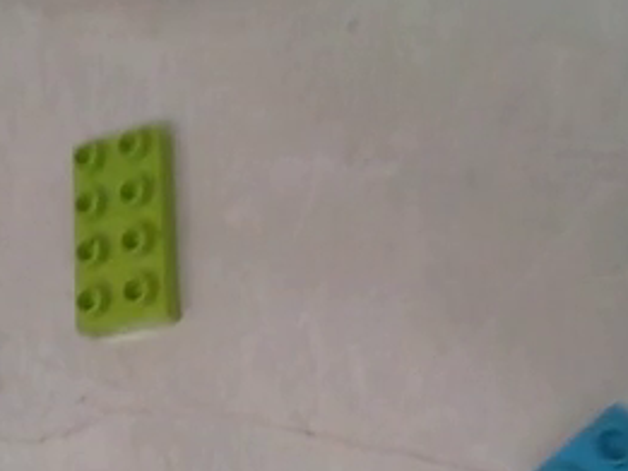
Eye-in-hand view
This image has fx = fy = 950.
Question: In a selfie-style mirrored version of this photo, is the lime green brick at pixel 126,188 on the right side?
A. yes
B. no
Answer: A. yes

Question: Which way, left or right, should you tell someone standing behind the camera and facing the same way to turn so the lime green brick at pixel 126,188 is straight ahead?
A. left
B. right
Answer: A. left

